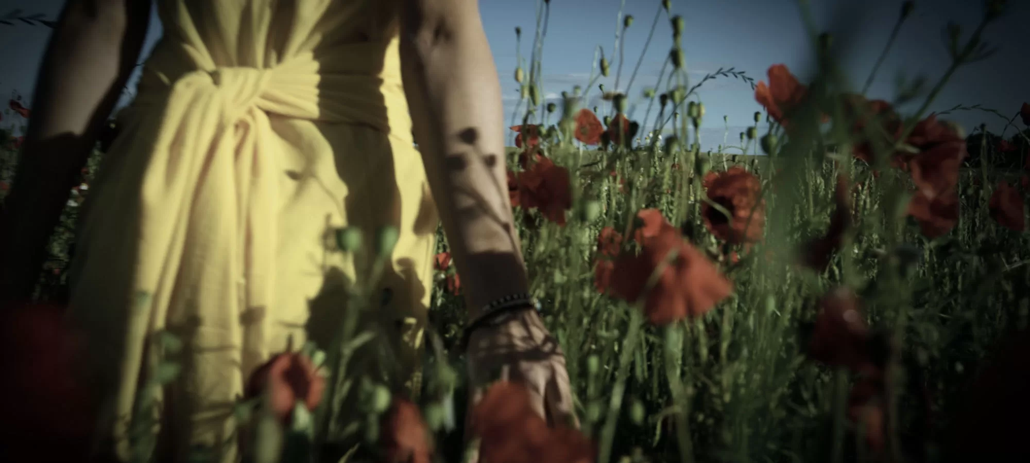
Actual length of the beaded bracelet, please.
~6 cm

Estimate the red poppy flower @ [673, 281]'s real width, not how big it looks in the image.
~7 cm

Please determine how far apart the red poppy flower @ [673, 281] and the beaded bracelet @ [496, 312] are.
~16 cm

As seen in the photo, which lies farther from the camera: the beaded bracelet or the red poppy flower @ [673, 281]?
the beaded bracelet

